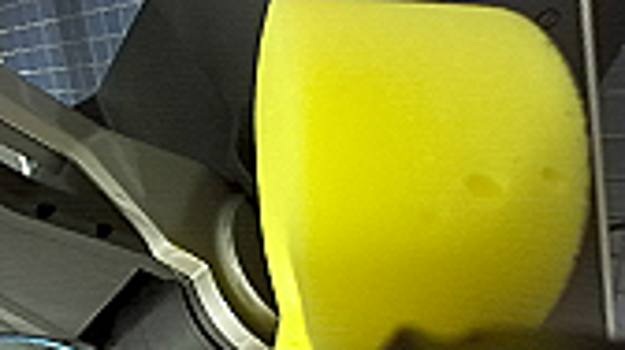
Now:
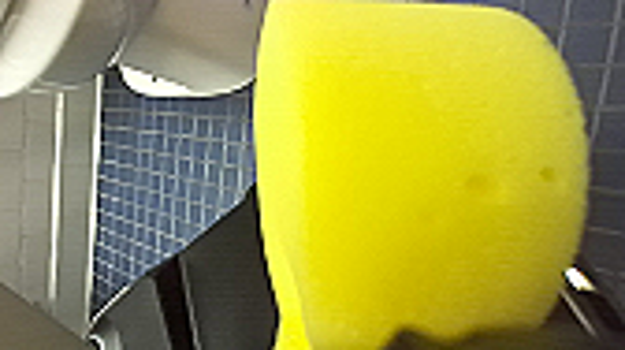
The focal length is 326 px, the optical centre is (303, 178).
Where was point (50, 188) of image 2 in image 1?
out of view
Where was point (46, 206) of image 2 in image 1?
out of view
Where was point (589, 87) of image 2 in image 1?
out of view
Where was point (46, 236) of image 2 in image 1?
out of view
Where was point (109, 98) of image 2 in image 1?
out of view
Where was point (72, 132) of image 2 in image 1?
out of view
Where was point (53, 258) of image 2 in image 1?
out of view
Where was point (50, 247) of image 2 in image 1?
out of view
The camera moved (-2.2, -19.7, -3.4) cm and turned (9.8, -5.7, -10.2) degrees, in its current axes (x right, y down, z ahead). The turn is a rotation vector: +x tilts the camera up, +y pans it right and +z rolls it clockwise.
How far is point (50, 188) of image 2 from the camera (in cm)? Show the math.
Match in image 1: out of view, so can't triangulate
Estimated depth ≈ 91.0 cm
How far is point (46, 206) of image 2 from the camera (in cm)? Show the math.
Match in image 1: out of view, so can't triangulate
Estimated depth ≈ 90.9 cm
